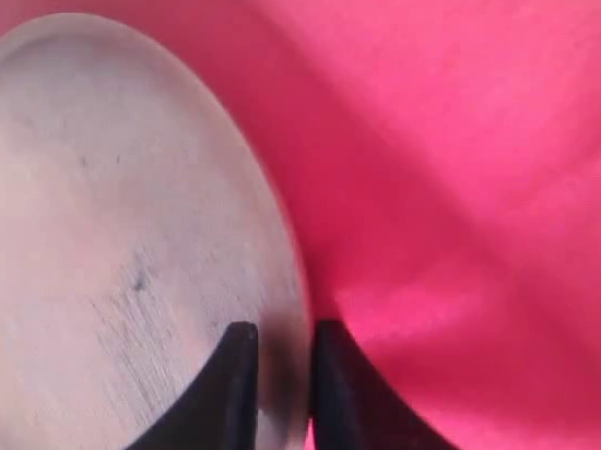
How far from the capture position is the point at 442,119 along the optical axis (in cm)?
9.3

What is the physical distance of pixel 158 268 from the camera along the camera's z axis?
0.13 m

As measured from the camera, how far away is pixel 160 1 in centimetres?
11.6

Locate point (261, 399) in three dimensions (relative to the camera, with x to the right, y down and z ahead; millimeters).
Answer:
(-8, 37, 115)

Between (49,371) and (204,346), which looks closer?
(204,346)

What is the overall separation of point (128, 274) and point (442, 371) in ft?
0.25

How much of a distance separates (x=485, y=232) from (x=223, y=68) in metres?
0.06

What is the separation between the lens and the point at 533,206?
3.51 inches

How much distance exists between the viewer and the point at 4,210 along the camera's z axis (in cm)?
14.8

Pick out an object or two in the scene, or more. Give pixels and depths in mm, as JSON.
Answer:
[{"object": "cloth", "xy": [460, 135], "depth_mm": 92}, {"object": "plate", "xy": [98, 244], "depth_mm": 134}]

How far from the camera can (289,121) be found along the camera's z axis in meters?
0.11

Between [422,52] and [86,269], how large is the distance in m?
0.10

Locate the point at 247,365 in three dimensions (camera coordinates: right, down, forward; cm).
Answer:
(-0.9, 2.5, 9.6)

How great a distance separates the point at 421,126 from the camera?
0.309 feet

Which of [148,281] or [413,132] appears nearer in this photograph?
[413,132]

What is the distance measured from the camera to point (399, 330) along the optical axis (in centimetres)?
10.3

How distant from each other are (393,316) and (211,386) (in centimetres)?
3.7

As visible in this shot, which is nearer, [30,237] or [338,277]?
[338,277]
